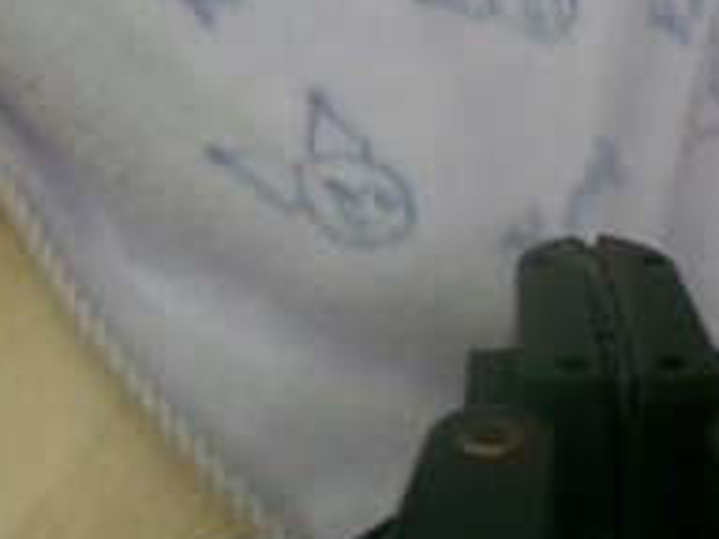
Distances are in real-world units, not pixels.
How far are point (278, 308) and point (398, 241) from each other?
19mm

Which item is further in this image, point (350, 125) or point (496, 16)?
point (496, 16)

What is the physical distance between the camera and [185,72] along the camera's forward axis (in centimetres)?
11.5

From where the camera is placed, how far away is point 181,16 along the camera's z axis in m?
0.121

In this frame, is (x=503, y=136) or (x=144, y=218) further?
(x=503, y=136)

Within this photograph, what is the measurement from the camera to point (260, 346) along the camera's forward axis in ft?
0.341

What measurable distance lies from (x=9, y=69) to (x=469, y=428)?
2.79 inches

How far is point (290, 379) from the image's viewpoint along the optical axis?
0.103 metres

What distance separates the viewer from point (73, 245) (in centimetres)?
10.5

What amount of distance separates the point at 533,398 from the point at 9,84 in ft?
0.237

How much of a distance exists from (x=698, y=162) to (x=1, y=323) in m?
0.113

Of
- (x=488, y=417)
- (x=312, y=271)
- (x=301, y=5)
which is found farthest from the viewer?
(x=301, y=5)

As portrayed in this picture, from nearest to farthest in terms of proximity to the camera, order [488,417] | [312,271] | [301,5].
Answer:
[488,417]
[312,271]
[301,5]

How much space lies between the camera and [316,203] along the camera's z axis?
0.360 ft

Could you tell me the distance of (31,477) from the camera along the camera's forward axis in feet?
0.389

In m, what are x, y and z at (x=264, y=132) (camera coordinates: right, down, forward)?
(-0.012, -0.019, 0.114)

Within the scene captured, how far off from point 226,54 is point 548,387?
7.1 cm

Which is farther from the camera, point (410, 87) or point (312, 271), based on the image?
point (410, 87)

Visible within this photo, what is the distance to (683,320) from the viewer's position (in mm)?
83

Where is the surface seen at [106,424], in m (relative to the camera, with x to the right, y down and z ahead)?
(-0.029, 0.018, 0.101)

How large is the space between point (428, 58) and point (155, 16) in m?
0.043

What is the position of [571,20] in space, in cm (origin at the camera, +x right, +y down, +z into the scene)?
(4.0, -4.7, 14.9)

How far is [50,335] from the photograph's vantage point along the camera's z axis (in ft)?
0.343
